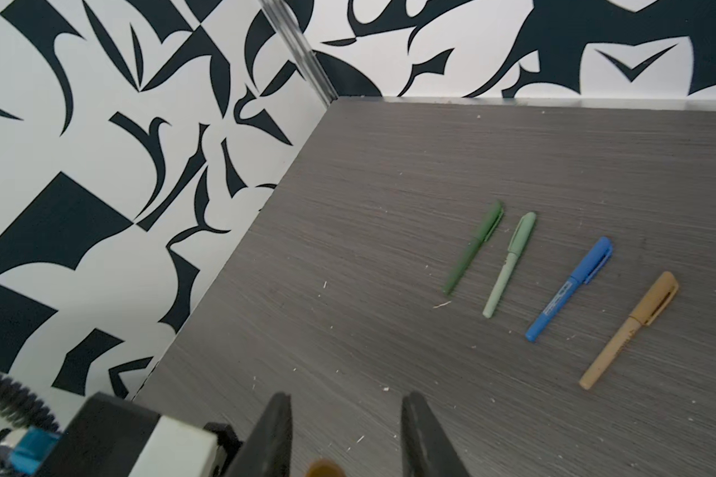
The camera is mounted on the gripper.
Measuring the orange-brown pen cap at (659, 295)'s sideways offset from the gripper along the camera's left-to-right axis, is it negative or positive? Return JSON.
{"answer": "positive"}
If this photo were rotated 90 degrees counterclockwise, would the orange-brown pen cap at (659, 295) be above or below the pale green pen at (522, 232)? Return JSON.
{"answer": "above"}
Is less or more of the pale green pen at (522, 232) found on the photo's right half than on its left half? Return JSON.
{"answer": "more"}
If you were aiming the camera, would you swing it left or right to put the dark green pen at (485, 230) dead centre? Return JSON.
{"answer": "right"}
